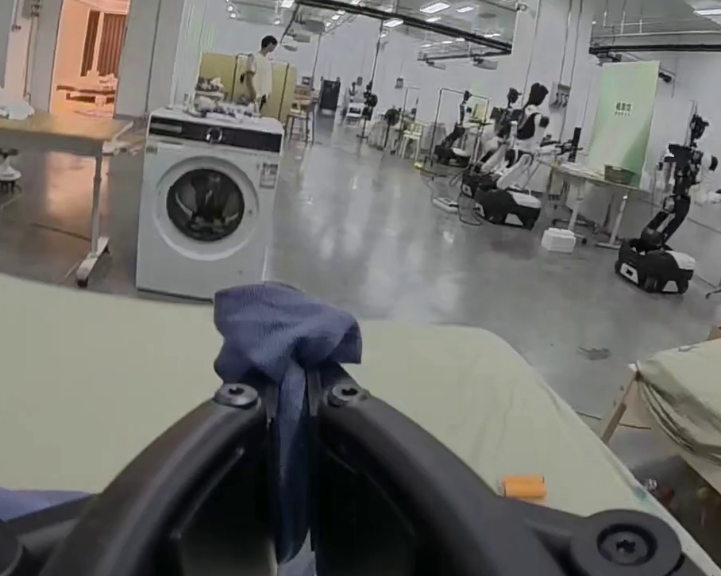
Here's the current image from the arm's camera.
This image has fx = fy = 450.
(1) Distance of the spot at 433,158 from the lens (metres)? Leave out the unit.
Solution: 7.78
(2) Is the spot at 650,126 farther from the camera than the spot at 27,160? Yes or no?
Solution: Yes
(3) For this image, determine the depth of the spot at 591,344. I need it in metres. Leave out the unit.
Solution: 2.44
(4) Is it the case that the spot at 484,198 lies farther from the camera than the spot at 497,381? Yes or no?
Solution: Yes
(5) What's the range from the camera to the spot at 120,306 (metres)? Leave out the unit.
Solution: 0.84
